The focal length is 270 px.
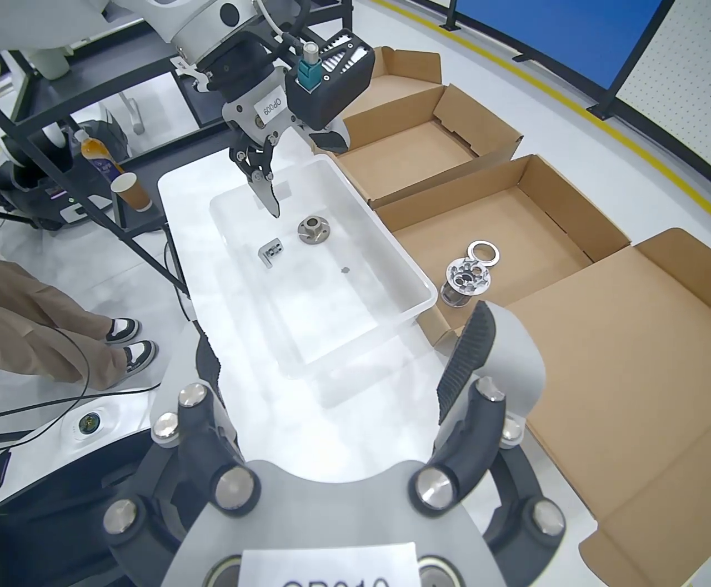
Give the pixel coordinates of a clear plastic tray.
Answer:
(389,261)

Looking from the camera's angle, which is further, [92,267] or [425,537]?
[92,267]

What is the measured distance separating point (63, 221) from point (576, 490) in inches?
91.17

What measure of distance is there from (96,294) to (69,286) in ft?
0.618

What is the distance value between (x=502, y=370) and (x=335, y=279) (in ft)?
1.146

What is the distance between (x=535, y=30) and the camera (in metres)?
1.660

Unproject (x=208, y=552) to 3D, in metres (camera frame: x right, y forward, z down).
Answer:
(-0.027, 0.048, 0.050)

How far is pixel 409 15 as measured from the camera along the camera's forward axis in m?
2.372

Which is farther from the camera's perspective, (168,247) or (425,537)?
(168,247)

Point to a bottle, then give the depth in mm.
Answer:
(95,156), 830 mm

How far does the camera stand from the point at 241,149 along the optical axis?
268mm

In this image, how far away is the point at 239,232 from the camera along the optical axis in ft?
1.517

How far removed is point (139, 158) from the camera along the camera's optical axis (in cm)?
106.9

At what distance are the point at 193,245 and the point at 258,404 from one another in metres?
0.306

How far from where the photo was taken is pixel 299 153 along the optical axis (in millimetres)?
576

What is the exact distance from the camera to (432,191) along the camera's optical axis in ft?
1.410

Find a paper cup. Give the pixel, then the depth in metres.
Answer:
[132,190], 0.904 metres

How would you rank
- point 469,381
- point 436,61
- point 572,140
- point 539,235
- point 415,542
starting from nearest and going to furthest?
point 415,542
point 469,381
point 539,235
point 436,61
point 572,140

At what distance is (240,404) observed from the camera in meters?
0.343

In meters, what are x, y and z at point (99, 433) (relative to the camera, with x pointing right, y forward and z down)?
(-0.539, 0.549, 0.302)
